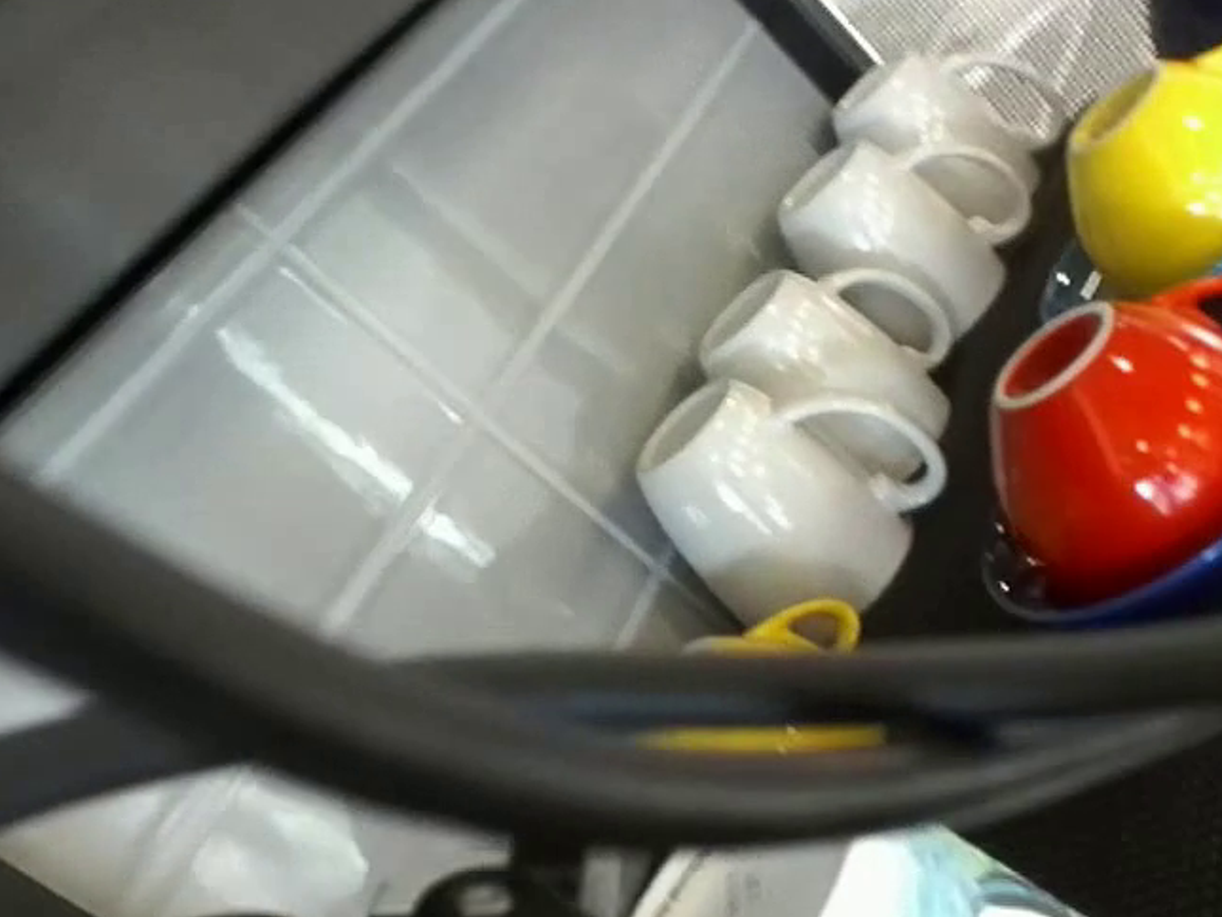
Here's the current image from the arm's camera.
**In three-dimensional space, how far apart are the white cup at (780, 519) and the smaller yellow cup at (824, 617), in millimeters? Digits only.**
49

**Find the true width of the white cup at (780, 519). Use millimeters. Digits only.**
115

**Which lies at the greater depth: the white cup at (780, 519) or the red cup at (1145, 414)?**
white cup

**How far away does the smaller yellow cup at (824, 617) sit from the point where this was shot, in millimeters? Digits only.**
542

